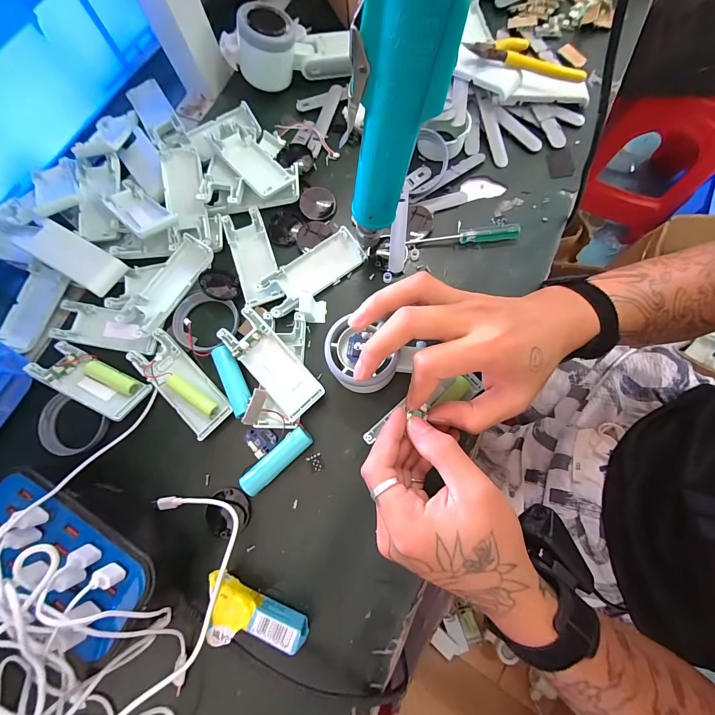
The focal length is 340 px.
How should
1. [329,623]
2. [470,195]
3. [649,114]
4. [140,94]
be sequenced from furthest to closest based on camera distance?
1. [649,114]
2. [140,94]
3. [470,195]
4. [329,623]

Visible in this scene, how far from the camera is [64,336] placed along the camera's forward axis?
1.053 ft

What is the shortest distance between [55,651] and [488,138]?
1.763 feet

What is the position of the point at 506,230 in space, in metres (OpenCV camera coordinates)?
(0.139, -0.119, 0.315)

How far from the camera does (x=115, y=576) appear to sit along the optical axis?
0.220m

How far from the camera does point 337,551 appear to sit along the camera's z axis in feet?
0.912

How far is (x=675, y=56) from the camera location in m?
0.645

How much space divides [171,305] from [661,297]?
1.425ft

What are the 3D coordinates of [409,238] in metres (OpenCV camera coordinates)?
(0.050, -0.116, 0.328)

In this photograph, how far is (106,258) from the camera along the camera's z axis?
1.064ft

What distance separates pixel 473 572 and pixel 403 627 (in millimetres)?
99

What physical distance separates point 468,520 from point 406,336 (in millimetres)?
120

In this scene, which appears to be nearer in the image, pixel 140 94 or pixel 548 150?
pixel 548 150

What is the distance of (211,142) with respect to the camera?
0.346 meters

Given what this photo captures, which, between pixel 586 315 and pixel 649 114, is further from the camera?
pixel 649 114

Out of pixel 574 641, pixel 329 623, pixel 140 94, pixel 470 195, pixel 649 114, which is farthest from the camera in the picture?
pixel 649 114

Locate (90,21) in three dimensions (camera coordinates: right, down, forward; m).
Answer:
(-0.273, -0.343, 0.345)

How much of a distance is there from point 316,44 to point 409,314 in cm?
36.4

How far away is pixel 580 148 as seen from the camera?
0.348 meters

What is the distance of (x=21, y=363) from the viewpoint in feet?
1.032

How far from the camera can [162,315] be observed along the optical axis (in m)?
0.310

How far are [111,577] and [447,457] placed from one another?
0.759ft

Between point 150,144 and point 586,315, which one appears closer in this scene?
point 586,315
